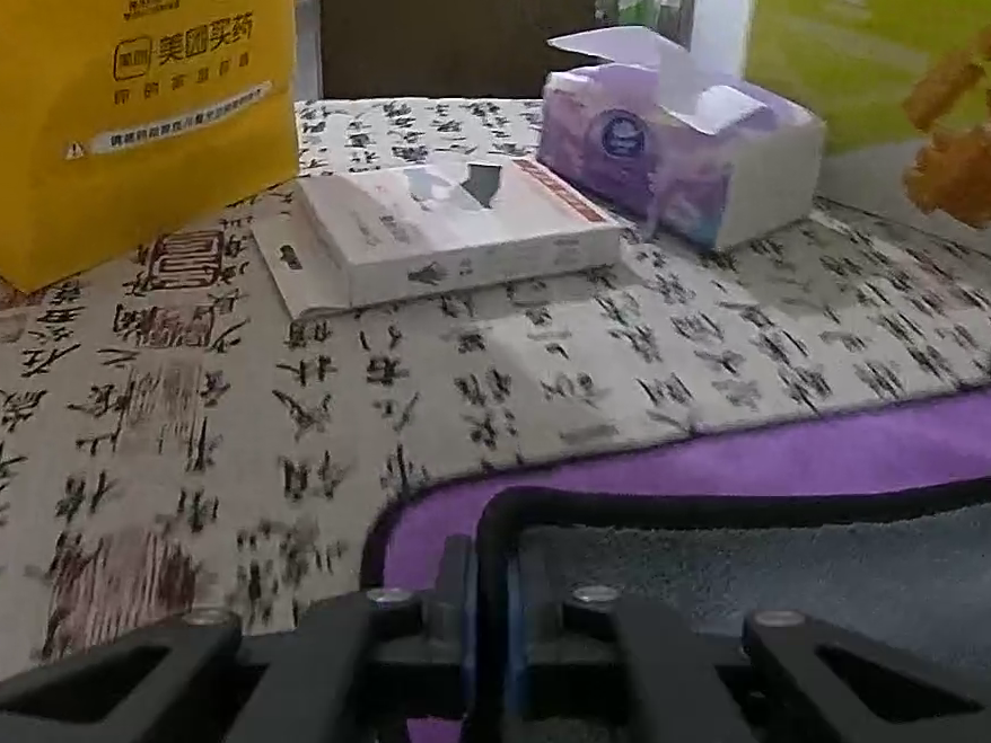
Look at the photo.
- Should someone behind the camera, looking the same way, grab the tissue pack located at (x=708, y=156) with their right or left hand to avoid reaching across their body?
- right
- Suppose the image is mirrored across its horizontal midline. Is the tissue pack then left or right of centre?
- right
